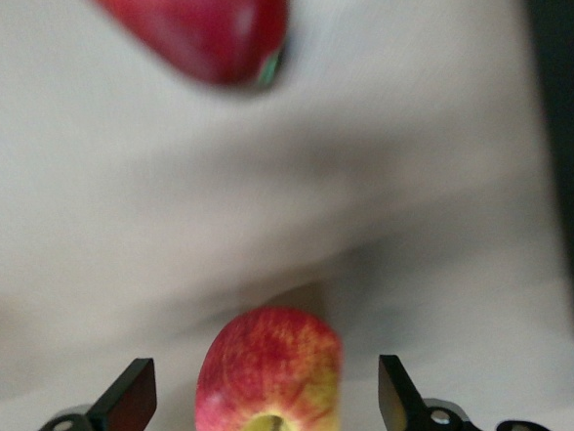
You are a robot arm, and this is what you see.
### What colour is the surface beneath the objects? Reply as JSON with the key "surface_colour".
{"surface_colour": "off-white"}

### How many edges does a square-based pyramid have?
Eight edges

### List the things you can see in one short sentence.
I can see an apple, a glossy red object with a green part, two dark gripper jaws and a pale surface.

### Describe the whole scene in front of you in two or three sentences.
A red and yellow apple sits on a pale surface between the two dark jaws of your gripper. Another glossy red item with a bit of green is partly in view at the top, looking blurred. Soft shadows fall across the surface, and a dark area runs along the right edge.

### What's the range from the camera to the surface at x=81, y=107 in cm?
17.2

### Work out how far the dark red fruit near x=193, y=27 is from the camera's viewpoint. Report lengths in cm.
11.6

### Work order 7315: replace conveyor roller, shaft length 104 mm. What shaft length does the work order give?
The work order gives a shaft length of 104 mm.

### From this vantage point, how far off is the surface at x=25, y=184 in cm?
18.4

